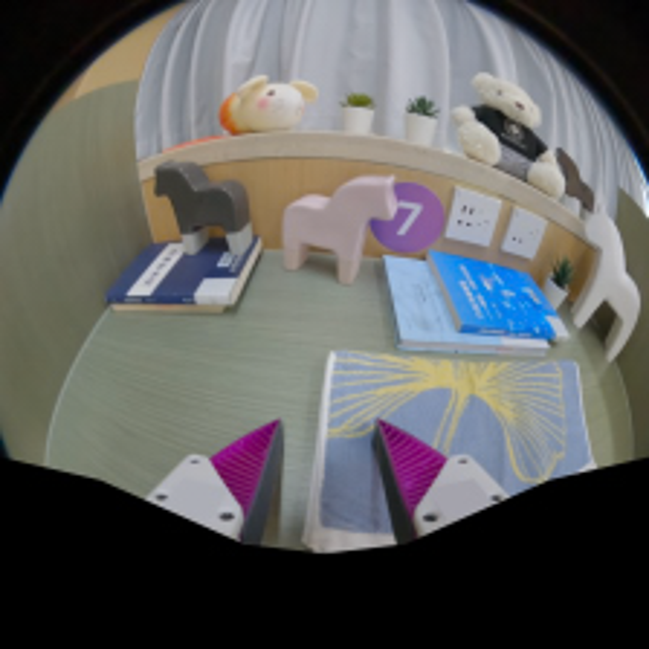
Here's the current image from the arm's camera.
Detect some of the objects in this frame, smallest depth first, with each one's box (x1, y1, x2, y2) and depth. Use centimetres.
dark gray horse figurine: [154, 159, 252, 255]; 27.7 cm
pink horse figurine: [284, 177, 397, 284]; 28.8 cm
light blue book: [382, 255, 548, 356]; 28.8 cm
blue book: [426, 249, 559, 339]; 29.7 cm
blue book: [107, 238, 261, 313]; 30.0 cm
white power socket: [501, 206, 548, 258]; 30.7 cm
white power socket: [446, 185, 501, 246]; 31.8 cm
purple round sign: [371, 183, 446, 252]; 34.4 cm

